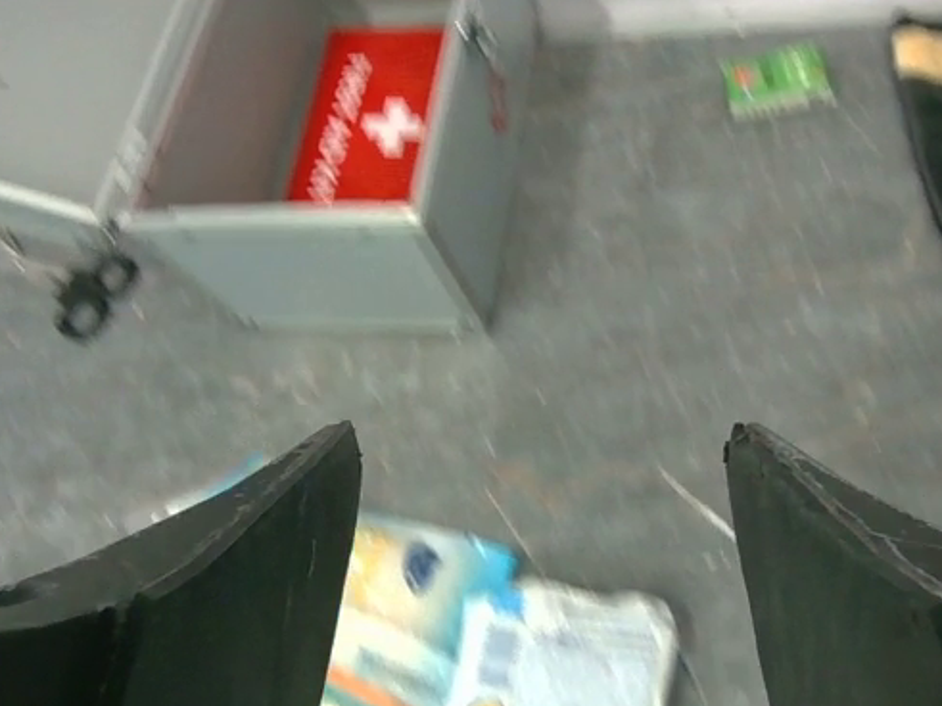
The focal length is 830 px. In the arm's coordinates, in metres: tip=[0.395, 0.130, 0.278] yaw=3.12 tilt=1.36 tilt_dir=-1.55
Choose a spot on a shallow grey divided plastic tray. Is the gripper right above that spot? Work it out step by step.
Shallow grey divided plastic tray: at (31, 70)
Spot straight below the gripper: (656, 631)
Gap right in the image ≈ -0.310 m
Gap up in the image ≈ 0.280 m
Image right, in the arm's axes = (cos(yaw), sin(yaw)) = (cos(3.12), sin(3.12)) = (-1.000, 0.022)
Image up, in the arm's axes = (-sin(yaw), cos(yaw)) = (-0.022, -1.000)
Move = gap right × image right + gap up × image up = -0.310 × (-1.000, 0.022) + 0.280 × (-0.022, -1.000) = (0.304, -0.287) m
Goal = tip + move = (0.395, 0.130) + (0.304, -0.287) = (0.699, -0.157) m
Length of the move = √(0.304² + (-0.287)²) = 0.418 m
Lined up (within 0.02 m)? 0.418 ≥ 0.02, so no
